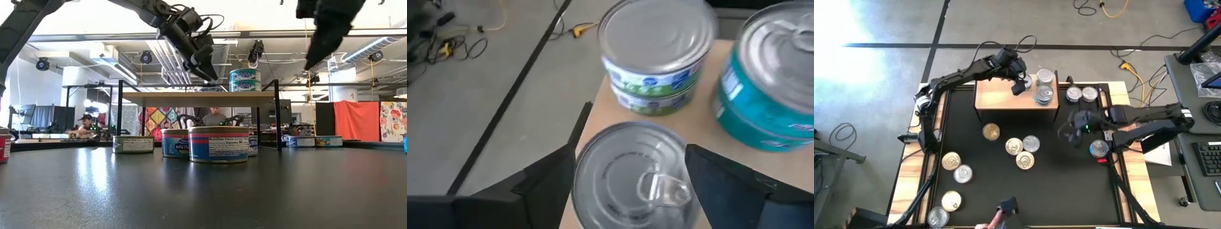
lateral delta fingertips to the teal-labelled tin near (769,95)
In inches, please. Something like 3.0 in right.
Am I supposed to move up or down in my camera frame to point at the teal-labelled tin near (769,95)? Up.
if the hand moves 1.2 in straight ahead, does it still fall short of the teal-labelled tin near (769,95) no
